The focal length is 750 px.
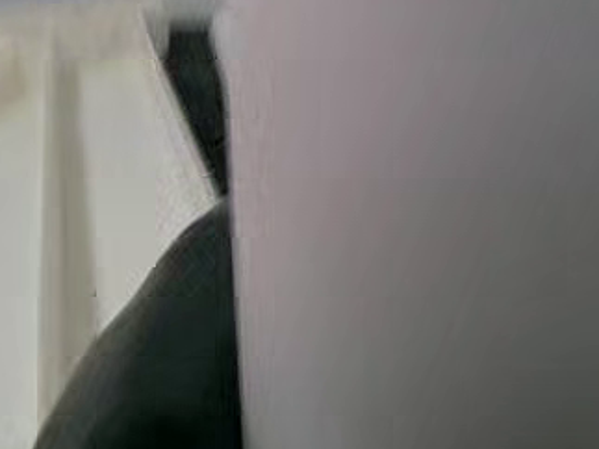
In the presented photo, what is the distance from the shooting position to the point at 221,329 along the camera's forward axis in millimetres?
66

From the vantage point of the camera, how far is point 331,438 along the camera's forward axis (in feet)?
0.191

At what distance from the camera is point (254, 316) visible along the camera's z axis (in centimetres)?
6.1

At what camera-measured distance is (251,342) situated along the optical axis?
0.062 metres

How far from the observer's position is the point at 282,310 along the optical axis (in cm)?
5.8

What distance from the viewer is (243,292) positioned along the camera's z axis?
63mm
